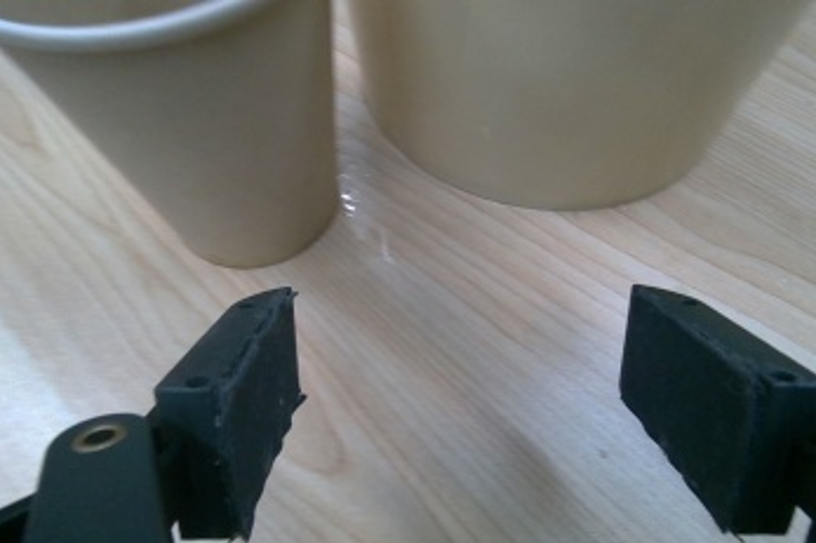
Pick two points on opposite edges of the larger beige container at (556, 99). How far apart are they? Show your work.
Physical size ~ 11.0 cm
Opposite edges: (370, 104), (734, 104)
Apparent size = 734 - 370 = 364 px
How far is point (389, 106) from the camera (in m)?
0.165
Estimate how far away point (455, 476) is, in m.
0.124
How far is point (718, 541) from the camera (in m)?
0.117
